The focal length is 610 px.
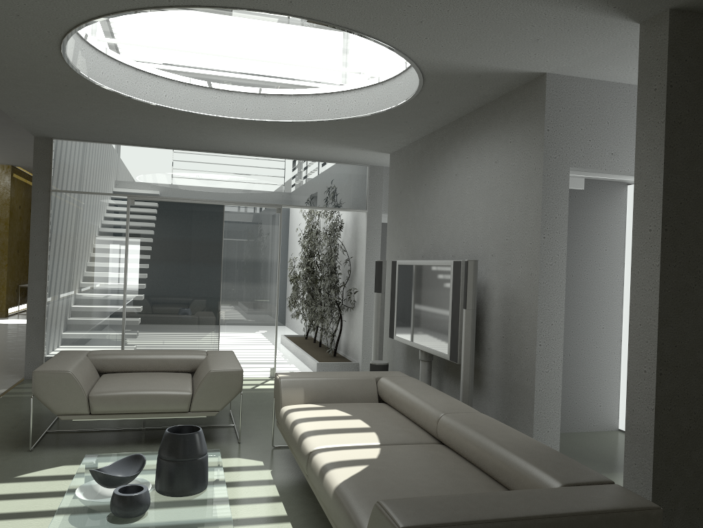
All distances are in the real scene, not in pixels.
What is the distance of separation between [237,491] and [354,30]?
279 cm

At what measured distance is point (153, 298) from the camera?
7.08 metres

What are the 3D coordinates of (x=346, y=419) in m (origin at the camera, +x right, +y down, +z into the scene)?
(-0.03, 0.98, 3.84)

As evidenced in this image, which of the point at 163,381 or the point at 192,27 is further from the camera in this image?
the point at 163,381

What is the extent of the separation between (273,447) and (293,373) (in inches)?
23.1

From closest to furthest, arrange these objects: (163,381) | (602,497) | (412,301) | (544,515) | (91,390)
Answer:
(544,515) < (602,497) < (91,390) < (163,381) < (412,301)

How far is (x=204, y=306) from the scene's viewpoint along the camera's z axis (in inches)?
285

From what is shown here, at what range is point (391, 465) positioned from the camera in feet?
9.73

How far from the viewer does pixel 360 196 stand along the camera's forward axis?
7779mm

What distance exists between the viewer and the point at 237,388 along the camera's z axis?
4661 millimetres

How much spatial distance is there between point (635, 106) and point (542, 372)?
1.91m

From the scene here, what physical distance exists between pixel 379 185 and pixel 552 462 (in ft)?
18.3

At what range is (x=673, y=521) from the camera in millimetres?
2982

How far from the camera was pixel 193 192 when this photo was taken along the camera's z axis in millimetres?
7235

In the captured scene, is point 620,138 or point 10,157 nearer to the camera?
point 620,138

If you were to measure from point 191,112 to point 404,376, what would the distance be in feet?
9.61

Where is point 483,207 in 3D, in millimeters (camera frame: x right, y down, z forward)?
(1028, -441, 4737)

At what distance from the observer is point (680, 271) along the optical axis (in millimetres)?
2984

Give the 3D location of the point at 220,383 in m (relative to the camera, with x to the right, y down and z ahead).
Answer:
(-0.99, 0.90, 4.62)

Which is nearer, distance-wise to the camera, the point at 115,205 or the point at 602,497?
the point at 602,497

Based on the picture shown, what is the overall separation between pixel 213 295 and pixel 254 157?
1744mm

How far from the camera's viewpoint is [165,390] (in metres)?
4.56

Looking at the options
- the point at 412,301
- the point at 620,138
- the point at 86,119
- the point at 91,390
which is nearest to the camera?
the point at 620,138
